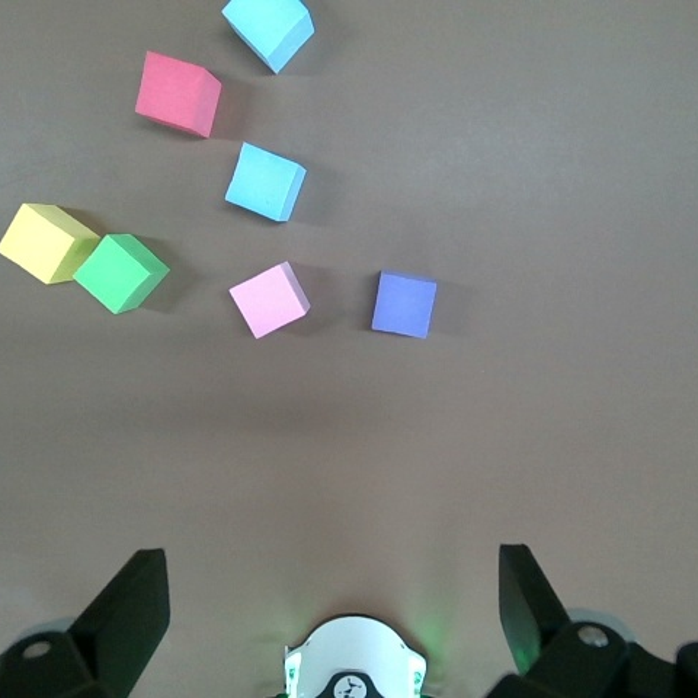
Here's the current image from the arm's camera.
The yellow block at (x=45, y=240) is fixed in place; which horizontal direction should the pink block at (x=179, y=93) be shifted to reach it? Answer in JSON.
Answer:
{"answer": "left"}
Is the 0.1 metres finger gap wide enough to fit the pink block at (x=179, y=93)? Answer in JSON.
Answer:
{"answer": true}
Identify the direction, left or right, in which the green block at (x=121, y=272) must move to be horizontally centred in the picture. Answer in JSON.
Answer:
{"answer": "right"}
The green block at (x=121, y=272) remains still. In the picture, must the pink block at (x=179, y=93) travel down or up to get to it? Answer in JSON.
Answer:
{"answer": "down"}
As seen in the frame, should the yellow block at (x=45, y=240) be carried up or down to reach the pink block at (x=179, y=93)? Answer in JSON.
Answer:
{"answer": "up"}
